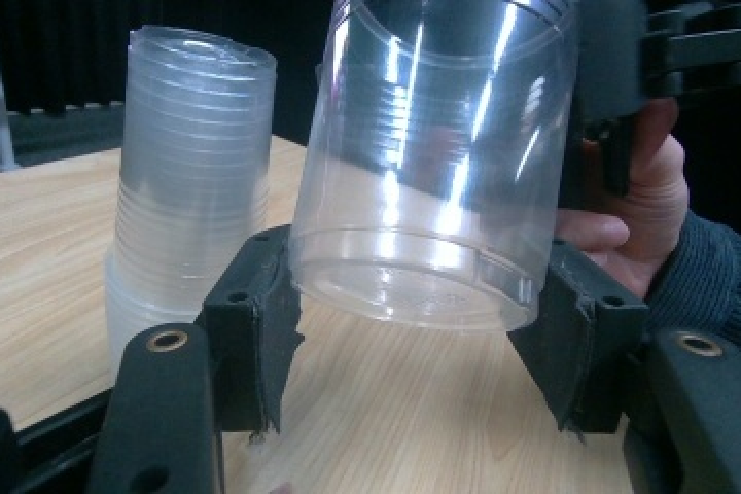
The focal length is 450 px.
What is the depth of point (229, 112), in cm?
15.1
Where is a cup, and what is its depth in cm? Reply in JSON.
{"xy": [420, 235], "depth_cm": 7.7}
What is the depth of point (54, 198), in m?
0.391
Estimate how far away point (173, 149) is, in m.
0.153
